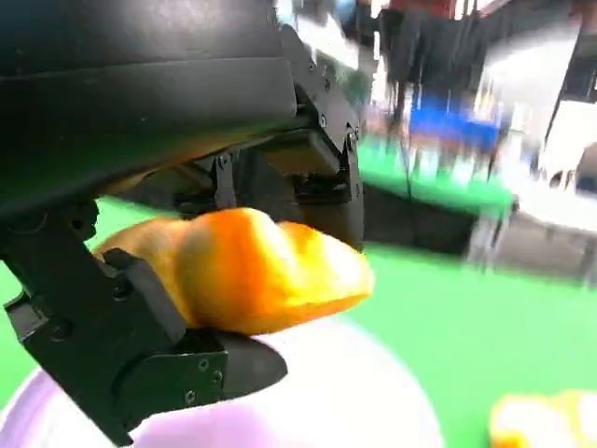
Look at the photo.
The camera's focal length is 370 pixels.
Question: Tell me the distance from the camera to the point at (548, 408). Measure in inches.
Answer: 8.7 inches

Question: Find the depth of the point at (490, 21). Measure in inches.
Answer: 71.0 inches

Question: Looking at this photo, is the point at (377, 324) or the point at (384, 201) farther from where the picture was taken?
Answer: The point at (384, 201)

